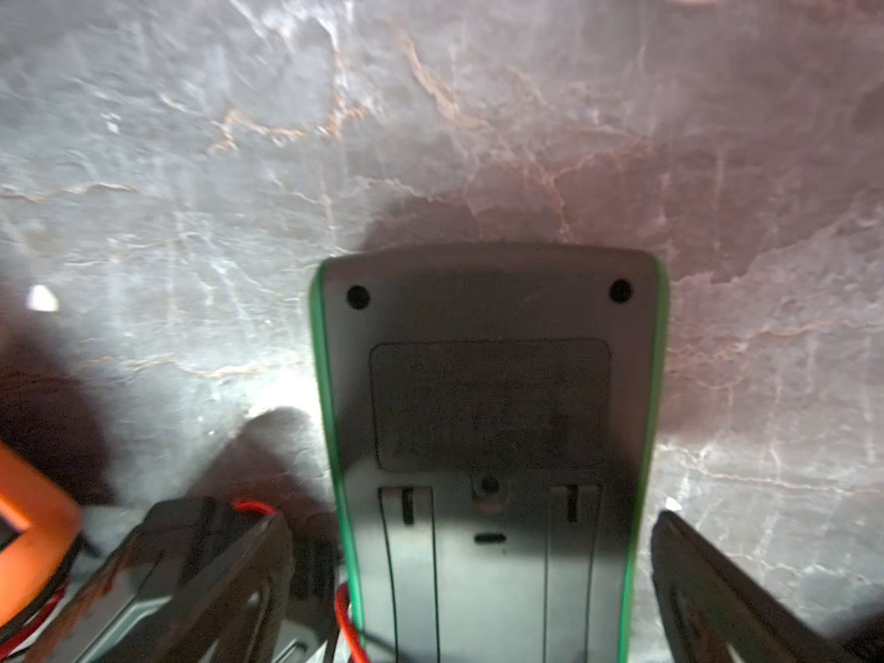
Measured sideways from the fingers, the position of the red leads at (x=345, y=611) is 4 centimeters left.
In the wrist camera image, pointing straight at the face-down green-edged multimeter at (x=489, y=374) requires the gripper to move up.
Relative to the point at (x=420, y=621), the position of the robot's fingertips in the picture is higher.
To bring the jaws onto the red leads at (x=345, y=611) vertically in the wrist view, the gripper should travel 3 centimeters down.
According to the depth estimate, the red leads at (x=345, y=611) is 11 centimeters from the camera.
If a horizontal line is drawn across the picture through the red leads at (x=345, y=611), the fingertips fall above it.
